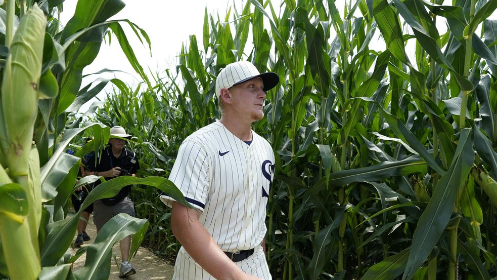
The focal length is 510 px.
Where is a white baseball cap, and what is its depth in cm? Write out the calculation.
Pixel: (242, 76)
Endpoints: (217, 77), (277, 75)
Apparent size = √((277 − 217)² + (77 − 75)²) = 60 px
Actual size ≈ 27.4 cm
Distance from the camera = focal length × actual size ÷ apparent size = 510 × 27.4 ÷ 60 = 232.9 cm
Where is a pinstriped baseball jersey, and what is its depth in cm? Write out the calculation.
Pixel: (226, 184)
Endpoints: (205, 126), (249, 248)
Apparent size = √((249 − 205)² + (248 − 126)²) = 130 px
Actual size ≈ 55.5 cm
Distance from the camera = focal length × actual size ÷ apparent size = 510 × 55.5 ÷ 130 = 217.7 cm
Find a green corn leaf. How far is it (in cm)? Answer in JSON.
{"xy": [439, 206], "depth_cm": 163.2}
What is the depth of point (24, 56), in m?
1.10
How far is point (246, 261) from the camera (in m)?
2.24
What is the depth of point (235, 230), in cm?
219.1
